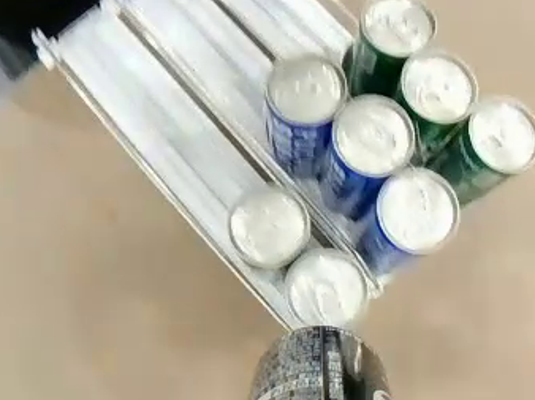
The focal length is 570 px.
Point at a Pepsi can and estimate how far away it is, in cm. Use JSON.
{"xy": [374, 132], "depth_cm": 34.2}
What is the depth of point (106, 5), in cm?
47.3
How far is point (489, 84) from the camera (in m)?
0.503
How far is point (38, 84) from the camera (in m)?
0.474
